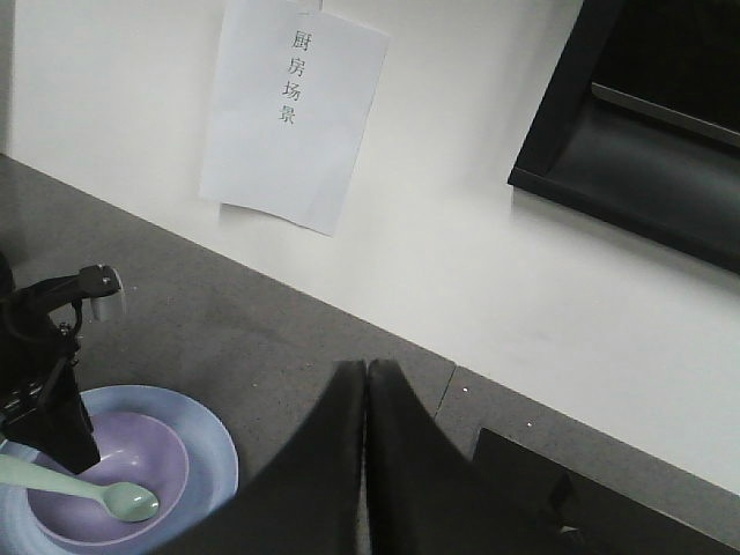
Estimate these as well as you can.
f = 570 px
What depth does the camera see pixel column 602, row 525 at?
609 millimeters
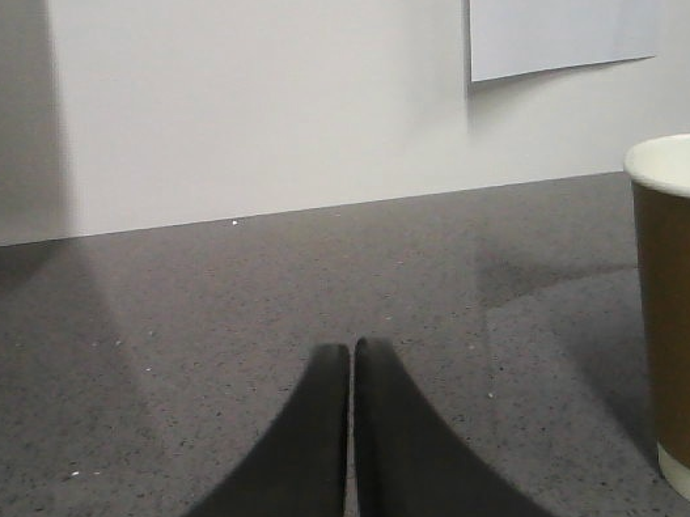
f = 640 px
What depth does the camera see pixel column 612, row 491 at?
259 millimeters
